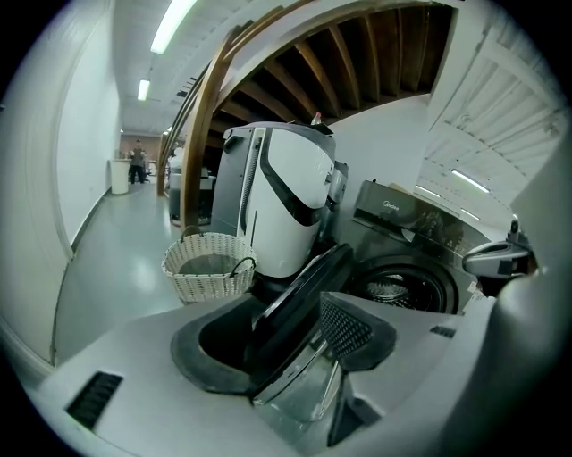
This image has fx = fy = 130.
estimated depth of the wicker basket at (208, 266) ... 70.7 centimeters
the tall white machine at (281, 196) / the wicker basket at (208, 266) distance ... 57.3 centimeters
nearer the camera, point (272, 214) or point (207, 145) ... Point (272, 214)
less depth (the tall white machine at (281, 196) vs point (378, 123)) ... The tall white machine at (281, 196)
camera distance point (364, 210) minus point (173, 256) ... -12.4 centimeters
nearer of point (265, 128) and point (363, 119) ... Point (265, 128)
